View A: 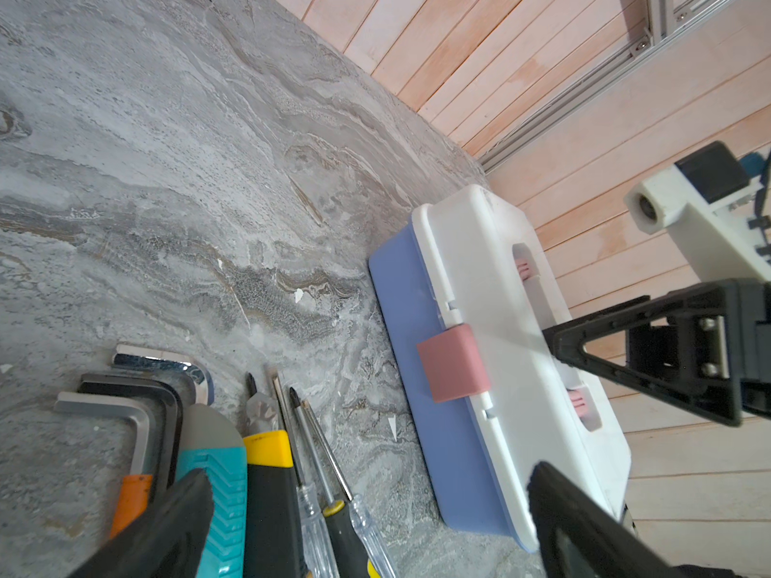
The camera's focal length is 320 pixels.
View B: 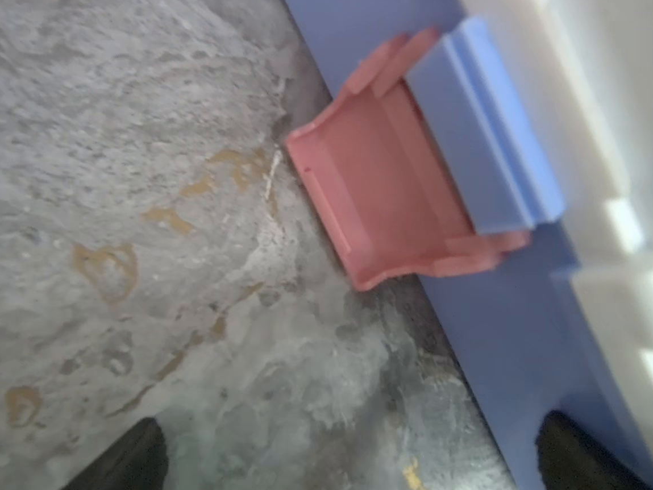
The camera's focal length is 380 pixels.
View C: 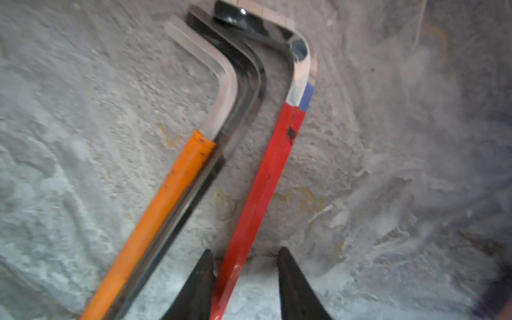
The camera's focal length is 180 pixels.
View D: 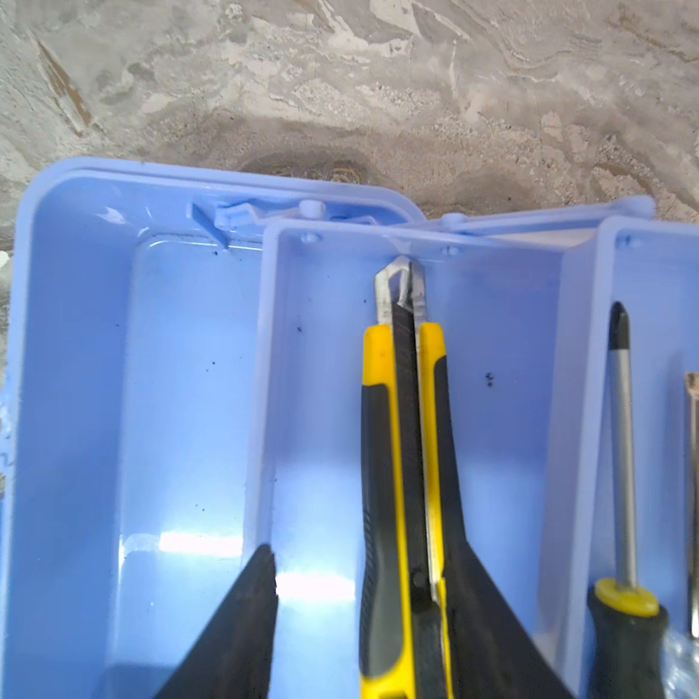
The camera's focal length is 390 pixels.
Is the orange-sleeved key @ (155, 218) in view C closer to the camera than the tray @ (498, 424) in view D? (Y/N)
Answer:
Y
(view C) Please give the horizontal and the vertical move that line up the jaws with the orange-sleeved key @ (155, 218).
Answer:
left 4.4 cm, then up 2.0 cm
